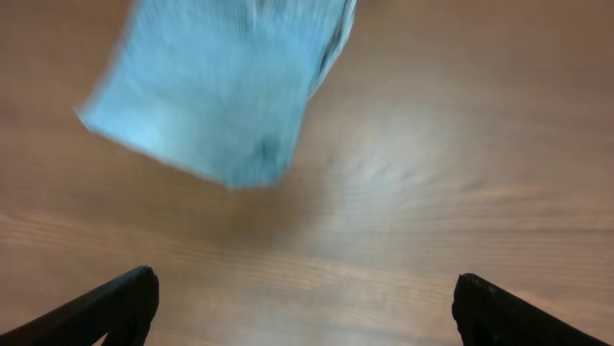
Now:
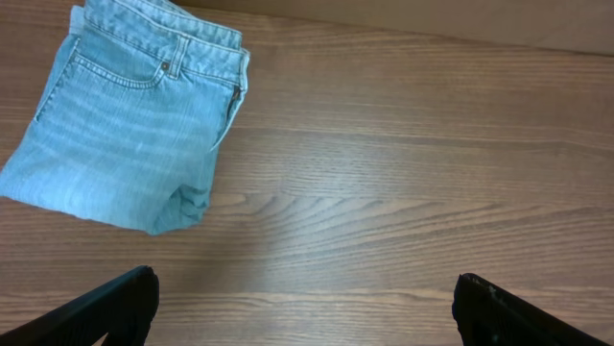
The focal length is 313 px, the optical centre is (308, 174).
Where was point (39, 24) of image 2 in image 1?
out of view
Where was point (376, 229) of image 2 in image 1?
[471, 219]
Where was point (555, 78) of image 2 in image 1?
out of view
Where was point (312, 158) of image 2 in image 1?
[410, 127]
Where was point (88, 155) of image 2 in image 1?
[173, 94]
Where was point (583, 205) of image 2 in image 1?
out of view
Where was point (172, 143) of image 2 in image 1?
[261, 92]
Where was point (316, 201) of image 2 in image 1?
[407, 177]
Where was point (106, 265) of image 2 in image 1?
[181, 210]
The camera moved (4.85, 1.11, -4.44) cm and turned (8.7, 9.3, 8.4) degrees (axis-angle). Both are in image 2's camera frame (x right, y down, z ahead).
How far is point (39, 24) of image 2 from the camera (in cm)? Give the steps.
In image 1: out of view, so can't triangulate
Estimated depth ≈ 39.6 cm
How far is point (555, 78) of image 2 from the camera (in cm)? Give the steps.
In image 1: out of view, so can't triangulate
Estimated depth ≈ 50.5 cm
